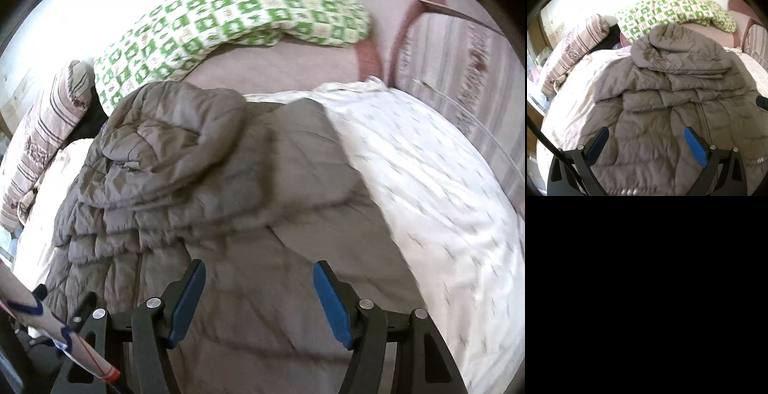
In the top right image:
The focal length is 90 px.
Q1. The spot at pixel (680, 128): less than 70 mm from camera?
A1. no

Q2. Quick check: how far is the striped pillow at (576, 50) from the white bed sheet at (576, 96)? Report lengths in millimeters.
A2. 332

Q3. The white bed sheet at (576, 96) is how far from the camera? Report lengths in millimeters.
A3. 304

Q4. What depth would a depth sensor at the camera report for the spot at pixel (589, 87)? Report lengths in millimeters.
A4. 307

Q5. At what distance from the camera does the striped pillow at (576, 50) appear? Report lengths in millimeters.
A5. 379

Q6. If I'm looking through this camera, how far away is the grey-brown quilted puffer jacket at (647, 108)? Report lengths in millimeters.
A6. 160

